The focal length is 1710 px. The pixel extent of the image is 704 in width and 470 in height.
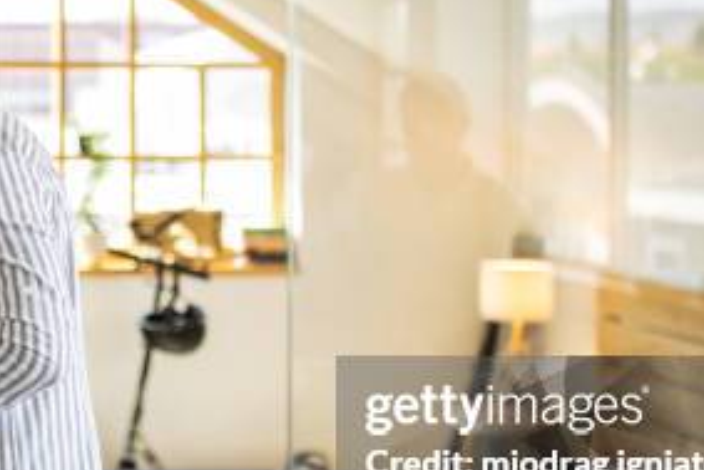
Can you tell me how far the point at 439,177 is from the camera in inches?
101

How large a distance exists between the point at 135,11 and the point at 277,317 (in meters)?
1.39

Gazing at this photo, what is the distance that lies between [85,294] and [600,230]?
4280 millimetres

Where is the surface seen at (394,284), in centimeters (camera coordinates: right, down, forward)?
(6, 7, 258)

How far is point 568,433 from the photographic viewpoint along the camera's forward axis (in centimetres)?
254

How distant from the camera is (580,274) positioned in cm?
255

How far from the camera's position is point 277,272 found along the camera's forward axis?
6.75 meters

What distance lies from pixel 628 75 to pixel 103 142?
4.55 meters

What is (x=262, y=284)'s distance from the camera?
22.2ft

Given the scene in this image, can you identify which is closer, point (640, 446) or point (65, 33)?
point (640, 446)

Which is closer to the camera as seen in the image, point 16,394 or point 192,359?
point 16,394

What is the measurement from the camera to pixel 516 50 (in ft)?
8.35

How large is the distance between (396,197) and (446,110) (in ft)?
0.49

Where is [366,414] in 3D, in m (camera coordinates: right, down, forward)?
(0.02, 0.27, 2.57)

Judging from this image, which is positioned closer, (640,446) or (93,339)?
(640,446)

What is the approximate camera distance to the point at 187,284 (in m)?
6.69

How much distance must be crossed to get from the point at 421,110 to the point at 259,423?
431cm

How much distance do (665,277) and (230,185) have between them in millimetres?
4649

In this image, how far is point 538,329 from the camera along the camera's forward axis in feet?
8.37

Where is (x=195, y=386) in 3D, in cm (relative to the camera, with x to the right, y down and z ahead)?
(-61, 59, 666)

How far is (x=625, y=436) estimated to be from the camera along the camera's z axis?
255cm
